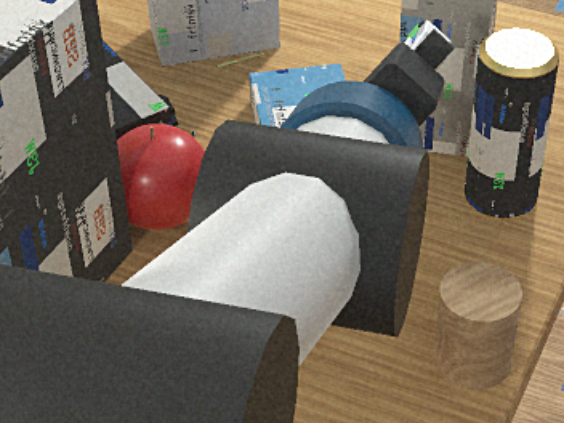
1. how about the cylinder at x=476, y=324, is it farther than 2000mm from the camera
Write 1 for yes and 0 for no.
0
2. Is the can at x=510, y=122 farther from the camera than the surface at x=340, y=7? Write 1 for yes and 0 for no.
0
3. Give me the range from the camera to the surface at x=175, y=7. A rough figure will do. Use a full sentence.
From where the picture was taken, the surface at x=175, y=7 is about 1017mm away.
4. Between the surface at x=548, y=356 and the surface at x=148, y=111, what's closest to the camera? Use a full sentence.
Checking the surface at x=548, y=356 against the surface at x=148, y=111, the one with less depth is the surface at x=148, y=111.
5. Could you estimate how far the surface at x=87, y=148 is from the camera? A rough figure will do. Tell me briefly.
The surface at x=87, y=148 appears at a camera distance of 797mm.
6. What is the distance between the camera and the surface at x=178, y=36? A rough figure will do. Tell me briefly.
The surface at x=178, y=36 lies at roughly 1036mm from the camera.
7. Quick one: depth of the surface at x=199, y=55? A rough figure will do. Tell me briefly.
The surface at x=199, y=55 lies at roughly 1054mm from the camera.
8. Give the 3D distance separating the cylinder at x=476, y=324 and the can at x=510, y=122. A rough figure will do. Use a full sentence.
distance from the cylinder at x=476, y=324 to the can at x=510, y=122 is roughly 159mm
